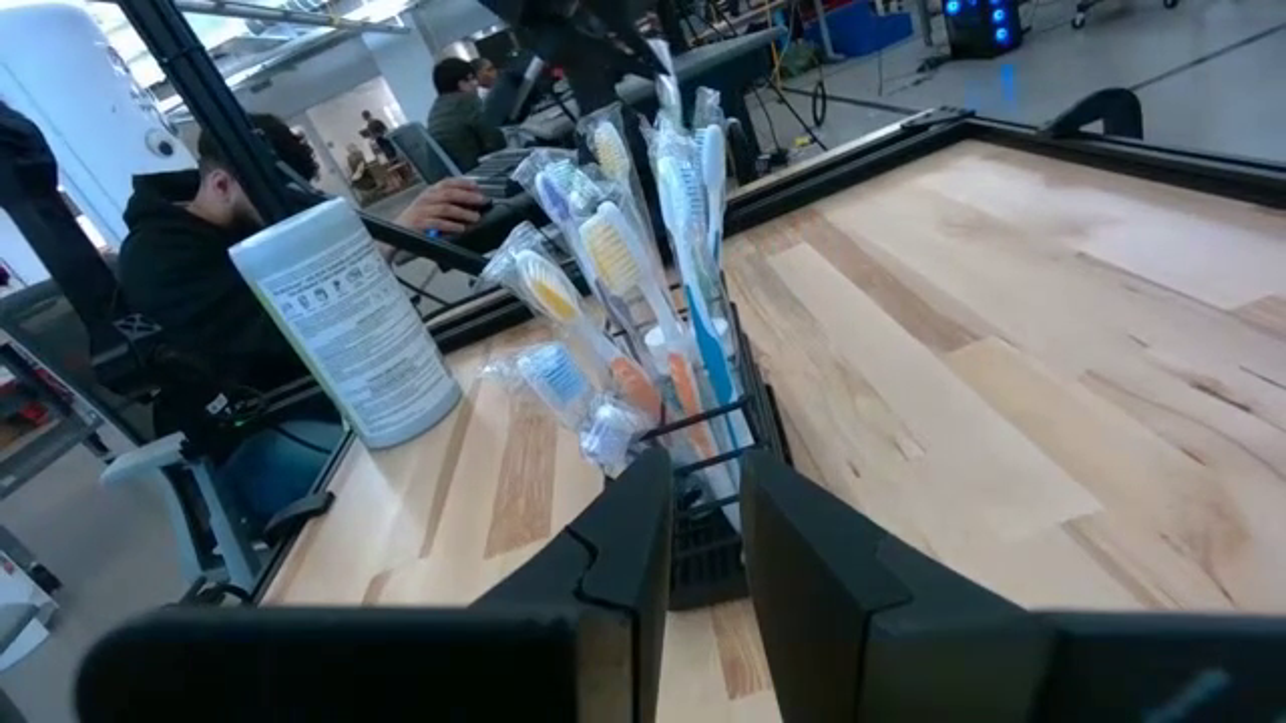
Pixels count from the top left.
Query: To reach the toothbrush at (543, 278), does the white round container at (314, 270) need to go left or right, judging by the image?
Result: right
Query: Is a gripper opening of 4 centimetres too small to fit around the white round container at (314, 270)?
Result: Yes
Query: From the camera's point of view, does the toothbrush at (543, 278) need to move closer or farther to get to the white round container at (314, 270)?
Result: farther
